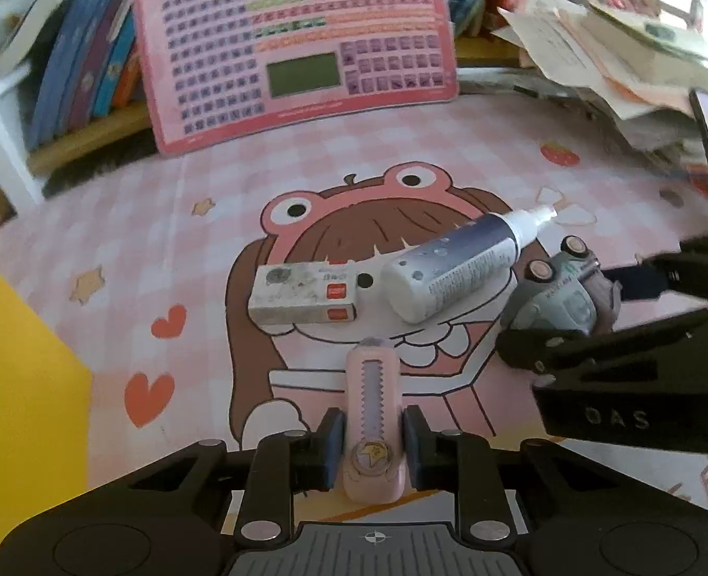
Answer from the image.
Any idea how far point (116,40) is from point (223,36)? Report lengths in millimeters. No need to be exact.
About 157 millimeters
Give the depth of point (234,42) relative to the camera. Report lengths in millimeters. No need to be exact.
About 316 millimeters
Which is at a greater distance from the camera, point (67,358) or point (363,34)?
Point (363,34)
